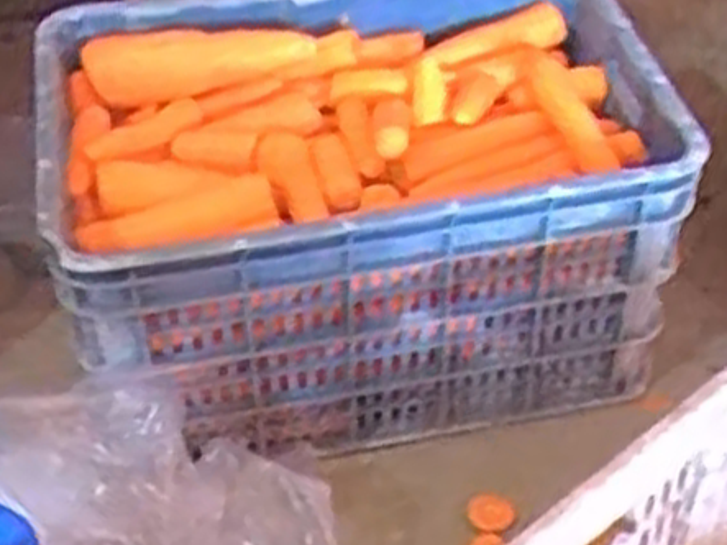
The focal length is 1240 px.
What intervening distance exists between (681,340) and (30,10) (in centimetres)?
97.7

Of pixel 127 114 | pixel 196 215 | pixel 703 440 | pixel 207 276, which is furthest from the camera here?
pixel 127 114

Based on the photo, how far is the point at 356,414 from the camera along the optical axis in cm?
107.9

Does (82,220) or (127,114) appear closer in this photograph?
(82,220)

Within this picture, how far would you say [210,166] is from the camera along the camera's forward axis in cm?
107.6

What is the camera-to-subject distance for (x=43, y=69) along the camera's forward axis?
3.593 ft

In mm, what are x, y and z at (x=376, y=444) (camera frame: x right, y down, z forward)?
(12, 152, 1099)

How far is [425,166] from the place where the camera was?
1.089 metres

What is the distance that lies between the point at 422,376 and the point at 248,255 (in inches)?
9.00

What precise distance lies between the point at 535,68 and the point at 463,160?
133 mm

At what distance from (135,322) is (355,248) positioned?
0.176 m

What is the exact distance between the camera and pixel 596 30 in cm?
115.1

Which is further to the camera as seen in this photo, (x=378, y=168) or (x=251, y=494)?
(x=378, y=168)

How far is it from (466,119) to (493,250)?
181 millimetres

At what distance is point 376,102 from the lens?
1.126 metres

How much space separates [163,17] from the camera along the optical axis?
45.74 inches

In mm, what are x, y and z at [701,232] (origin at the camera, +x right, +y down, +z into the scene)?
(378, -45, 1373)

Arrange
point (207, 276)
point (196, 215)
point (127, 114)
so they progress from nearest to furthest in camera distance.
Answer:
point (207, 276) < point (196, 215) < point (127, 114)

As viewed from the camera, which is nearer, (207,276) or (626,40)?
(207,276)

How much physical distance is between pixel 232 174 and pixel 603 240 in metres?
0.320

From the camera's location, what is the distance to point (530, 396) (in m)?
1.105

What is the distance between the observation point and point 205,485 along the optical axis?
3.148ft

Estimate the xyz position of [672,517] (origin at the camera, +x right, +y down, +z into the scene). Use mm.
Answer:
(201, 160, 795)
